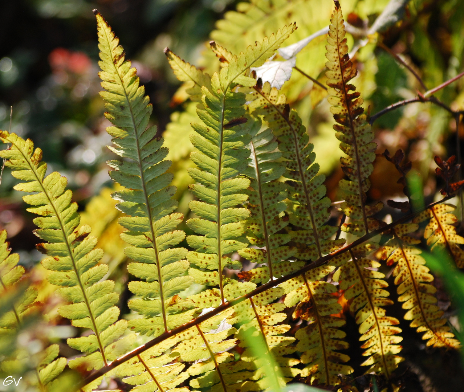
What gripper opening do I need for the green fern frond seen at (142, 196)? Tell me briefly. Answer: Best guess: 2.0cm.
I need the length of the fern frond midrib seen at (145, 191). Tell me briefly. Answer: Maybe 10.5cm.
Let's figure out how wide the yellow fern frond seen at (417, 288) is. Tell me briefly. Answer: I'd say 1.4cm.
